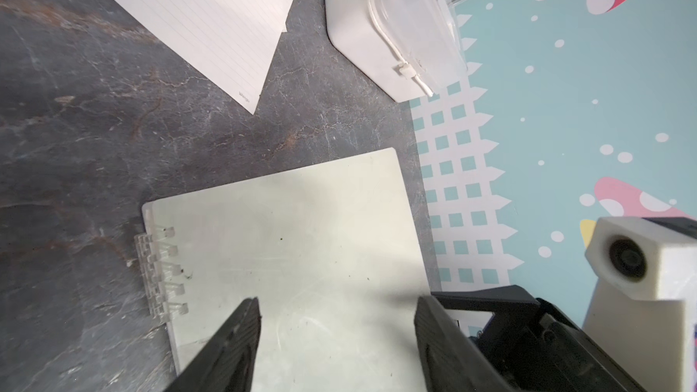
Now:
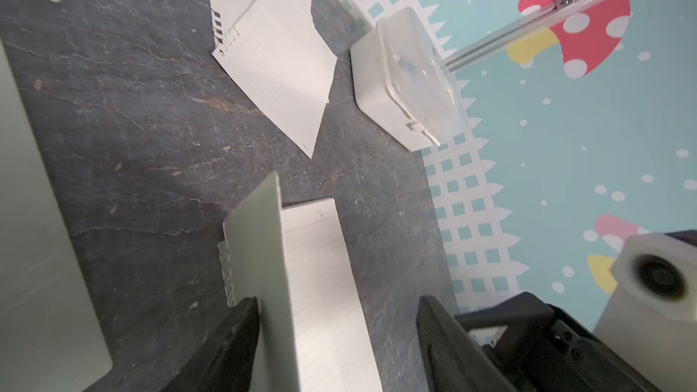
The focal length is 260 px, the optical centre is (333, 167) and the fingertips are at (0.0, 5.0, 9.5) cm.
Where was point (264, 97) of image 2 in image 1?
[159, 9]
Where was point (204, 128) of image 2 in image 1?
out of view
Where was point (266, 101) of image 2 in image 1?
[164, 17]
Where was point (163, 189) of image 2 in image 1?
out of view
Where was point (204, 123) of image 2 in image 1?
out of view
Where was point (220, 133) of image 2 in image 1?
[49, 70]
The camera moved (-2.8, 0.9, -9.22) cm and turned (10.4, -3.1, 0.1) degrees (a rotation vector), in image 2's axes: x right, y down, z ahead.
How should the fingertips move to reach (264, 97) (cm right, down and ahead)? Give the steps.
Same point in image 1: (159, 9)
Lens distortion: small
Corrected for the turn = (159, 9) rotated by (-10.4, 3.1, -0.1) degrees = (192, 72)
Shift in x = 192 − 264 = -72 px
Pixels from centre = 192 − 333 = -141 px
Depth = (focal length × move right − pixels from centre × move ahead) ÷ shift = (260 × (-2.8) − (-141) × (-9.22)) ÷ (-72) = (-728 − 1300.02) ÷ (-72) = -2028.02 ÷ (-72) = 28.2 cm
Right of the camera ≈ -7.5 cm
Down from the camera ≈ -7.2 cm
From the fingertips = (right, down, depth) − fingertips = (-7.5, -7.2, 28.2) − (0.0, 5.0, 9.5) = (-7.5, -12.2, 18.7) cm
If I closed now, would that point be between the fingertips? no
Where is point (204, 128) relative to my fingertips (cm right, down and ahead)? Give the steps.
Same point in image 1: out of view, so can't triangulate
Estimated depth ≈ 21.4 cm
Right of the camera ≈ -10.6 cm
Down from the camera ≈ -3.0 cm
From the fingertips = (right, down, depth) − fingertips = (-10.6, -3.0, 21.4) − (0.0, 5.0, 9.5) = (-10.6, -8.0, 11.9) cm
If I closed now, would that point be between the fingertips? no
